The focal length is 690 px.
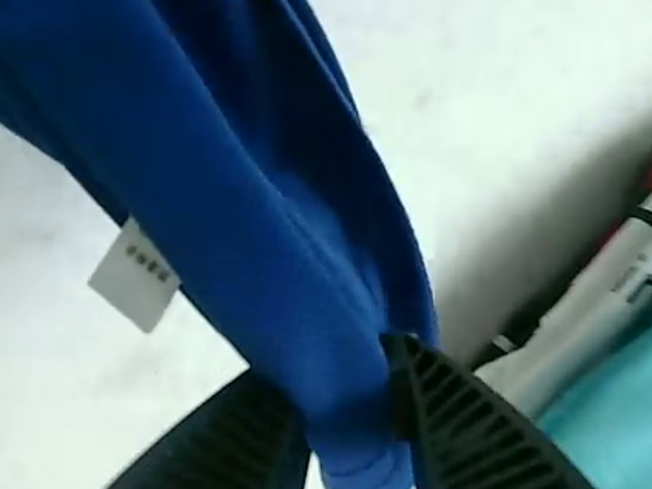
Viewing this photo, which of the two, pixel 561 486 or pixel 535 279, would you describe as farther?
pixel 535 279

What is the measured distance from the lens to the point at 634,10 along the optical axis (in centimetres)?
24.5

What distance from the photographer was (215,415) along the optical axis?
0.359 feet

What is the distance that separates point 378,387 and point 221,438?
31 mm

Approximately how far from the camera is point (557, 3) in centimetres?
24.1

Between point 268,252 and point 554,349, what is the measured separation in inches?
5.43

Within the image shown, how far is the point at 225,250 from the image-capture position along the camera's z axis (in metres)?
0.114

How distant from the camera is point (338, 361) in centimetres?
12.0

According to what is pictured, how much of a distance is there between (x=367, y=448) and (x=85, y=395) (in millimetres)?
155

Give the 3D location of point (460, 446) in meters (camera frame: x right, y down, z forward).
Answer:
(0.019, 0.029, 0.099)

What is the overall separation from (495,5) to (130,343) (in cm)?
17.2

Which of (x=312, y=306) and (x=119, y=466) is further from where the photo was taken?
(x=119, y=466)

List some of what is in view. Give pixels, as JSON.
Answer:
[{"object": "little white tag", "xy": [133, 276]}]

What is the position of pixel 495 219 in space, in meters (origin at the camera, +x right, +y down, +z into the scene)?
(0.064, -0.009, 0.256)

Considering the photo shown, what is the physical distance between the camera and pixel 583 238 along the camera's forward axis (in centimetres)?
26.3

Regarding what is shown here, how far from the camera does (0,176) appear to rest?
230 millimetres

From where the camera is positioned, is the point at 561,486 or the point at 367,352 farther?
the point at 367,352

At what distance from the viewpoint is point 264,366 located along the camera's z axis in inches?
4.64
